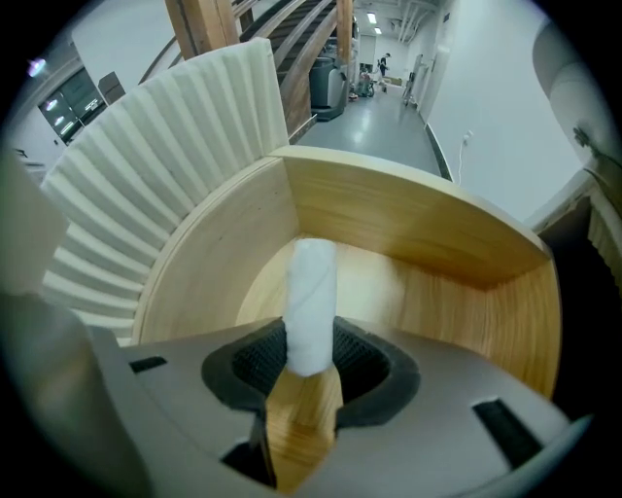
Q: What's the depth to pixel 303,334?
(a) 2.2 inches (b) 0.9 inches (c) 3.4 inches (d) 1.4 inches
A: c
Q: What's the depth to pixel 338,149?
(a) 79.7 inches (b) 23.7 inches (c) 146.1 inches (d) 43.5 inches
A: d
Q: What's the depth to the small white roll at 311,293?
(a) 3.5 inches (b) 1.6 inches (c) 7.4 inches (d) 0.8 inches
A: a
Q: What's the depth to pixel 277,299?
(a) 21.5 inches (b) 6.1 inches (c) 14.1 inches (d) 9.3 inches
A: b
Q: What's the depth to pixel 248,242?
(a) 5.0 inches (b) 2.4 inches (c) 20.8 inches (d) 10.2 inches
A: a
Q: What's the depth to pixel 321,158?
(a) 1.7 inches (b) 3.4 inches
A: b
